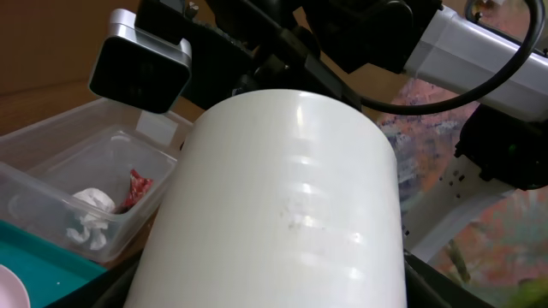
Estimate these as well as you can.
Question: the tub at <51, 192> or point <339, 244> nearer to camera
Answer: point <339, 244>

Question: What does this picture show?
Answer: A large white rounded object fills the foreground, with black and silver robotic equipment above it and a clear plastic bin holding crumpled white and red items to the left.

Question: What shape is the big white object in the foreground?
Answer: Roughly cylindrical

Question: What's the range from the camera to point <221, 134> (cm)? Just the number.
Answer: 7.8

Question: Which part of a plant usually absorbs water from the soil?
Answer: The roots

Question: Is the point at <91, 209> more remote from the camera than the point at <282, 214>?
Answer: Yes.

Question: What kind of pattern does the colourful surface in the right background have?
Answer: Blotchy, multicoloured and paint-like

